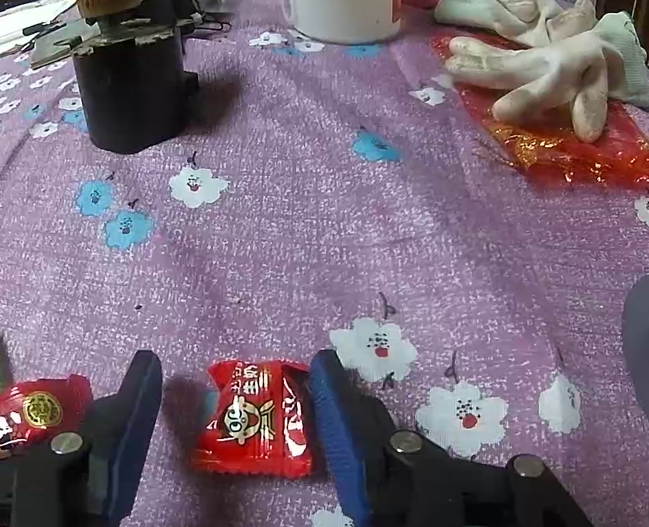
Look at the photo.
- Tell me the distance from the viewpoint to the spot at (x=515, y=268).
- It's roughly 14.7 centimeters from the lens.
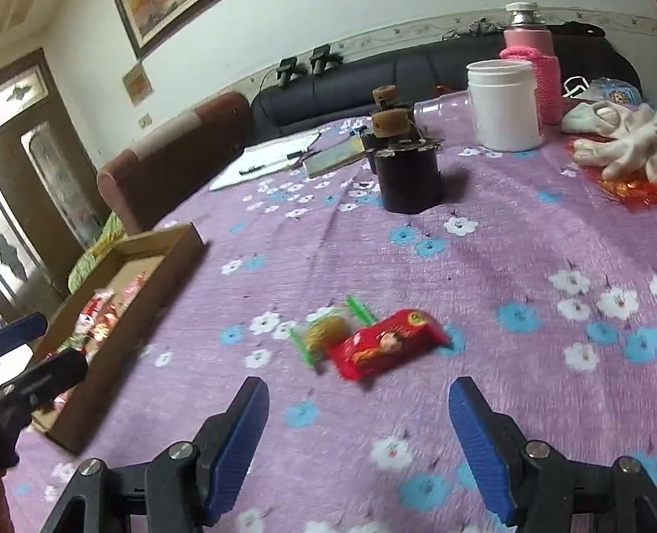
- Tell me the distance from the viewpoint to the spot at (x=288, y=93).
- It's roughly 150.9 centimeters from the lens.
